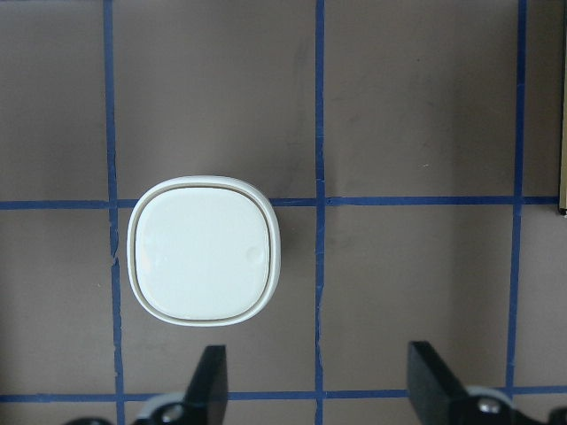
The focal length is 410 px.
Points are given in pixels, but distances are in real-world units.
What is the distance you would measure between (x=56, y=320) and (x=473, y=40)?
583 millimetres

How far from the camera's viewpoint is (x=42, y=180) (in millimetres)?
471

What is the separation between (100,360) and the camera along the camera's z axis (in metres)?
0.493

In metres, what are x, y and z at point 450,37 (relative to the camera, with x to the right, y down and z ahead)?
(0.184, -0.195, 0.459)

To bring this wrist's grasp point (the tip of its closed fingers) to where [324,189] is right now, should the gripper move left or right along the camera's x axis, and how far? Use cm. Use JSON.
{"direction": "right", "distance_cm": 3.3}

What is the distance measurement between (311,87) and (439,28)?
0.514 feet

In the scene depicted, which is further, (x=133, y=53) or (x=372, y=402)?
(x=372, y=402)

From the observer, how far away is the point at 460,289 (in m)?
0.484

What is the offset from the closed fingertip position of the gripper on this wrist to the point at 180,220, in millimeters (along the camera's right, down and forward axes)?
(-98, -51, 177)

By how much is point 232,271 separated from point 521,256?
0.348m

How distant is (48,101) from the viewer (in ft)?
1.512

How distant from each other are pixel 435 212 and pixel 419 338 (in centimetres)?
15.1

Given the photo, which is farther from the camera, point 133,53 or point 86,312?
point 86,312

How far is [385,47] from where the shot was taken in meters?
0.459

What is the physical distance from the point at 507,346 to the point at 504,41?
355mm

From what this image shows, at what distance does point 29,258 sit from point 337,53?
427mm

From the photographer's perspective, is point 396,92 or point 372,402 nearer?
point 396,92

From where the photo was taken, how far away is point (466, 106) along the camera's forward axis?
46.6 centimetres

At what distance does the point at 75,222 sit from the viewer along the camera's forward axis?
477 mm

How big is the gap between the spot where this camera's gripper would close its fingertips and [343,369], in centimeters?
35.9

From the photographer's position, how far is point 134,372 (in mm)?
497

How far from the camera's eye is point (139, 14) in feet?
1.486

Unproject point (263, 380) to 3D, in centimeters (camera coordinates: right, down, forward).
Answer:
(-2.6, 20.0, 49.1)

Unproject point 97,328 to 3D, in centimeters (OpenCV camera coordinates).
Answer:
(-22.5, 13.9, 49.3)

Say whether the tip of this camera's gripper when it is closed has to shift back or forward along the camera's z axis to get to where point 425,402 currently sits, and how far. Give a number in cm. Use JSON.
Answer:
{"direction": "back", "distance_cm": 2.9}
